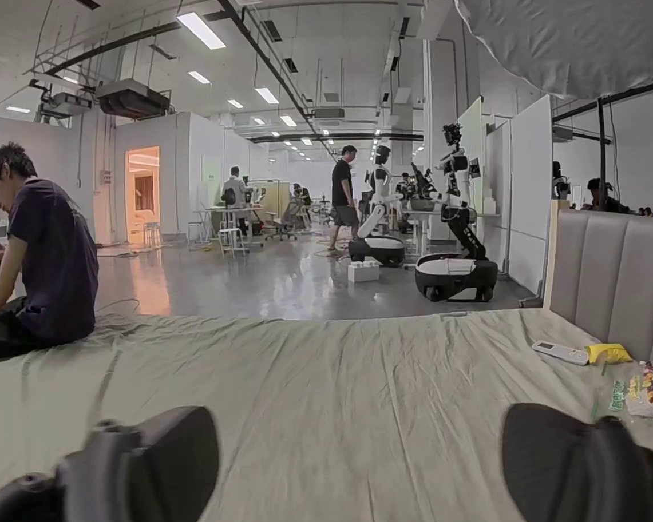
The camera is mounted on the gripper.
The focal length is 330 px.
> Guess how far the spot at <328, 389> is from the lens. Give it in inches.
24.1 inches.
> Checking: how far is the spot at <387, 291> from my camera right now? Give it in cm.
It's about 304.7 centimetres away.
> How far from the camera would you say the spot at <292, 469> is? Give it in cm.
I'd say 39.8 centimetres.
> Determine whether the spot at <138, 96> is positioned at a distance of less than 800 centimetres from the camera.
Yes
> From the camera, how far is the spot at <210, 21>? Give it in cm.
Approximately 377.0 centimetres.
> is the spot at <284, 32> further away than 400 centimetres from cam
Yes
